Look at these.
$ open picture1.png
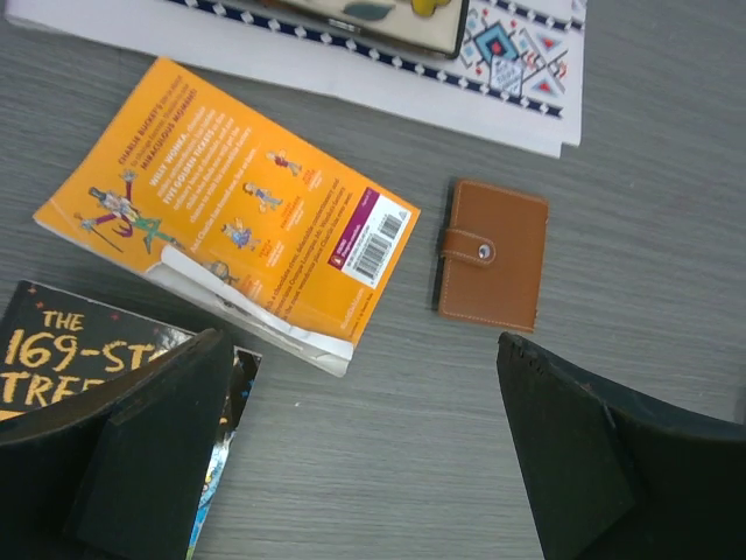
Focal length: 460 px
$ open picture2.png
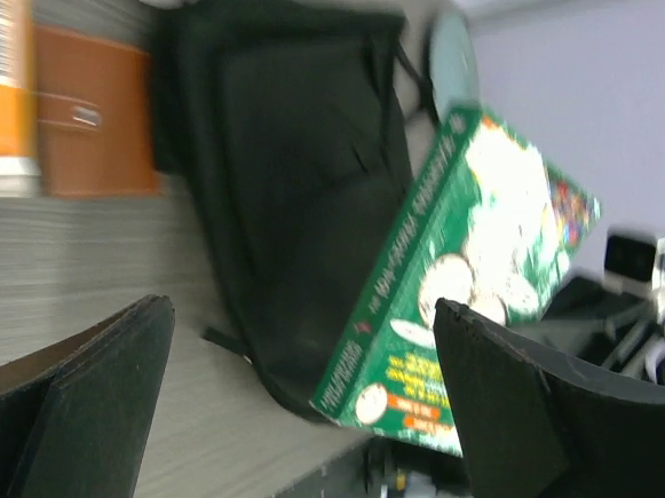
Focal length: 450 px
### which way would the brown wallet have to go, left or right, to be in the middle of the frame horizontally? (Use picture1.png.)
Left

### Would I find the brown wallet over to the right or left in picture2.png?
Left

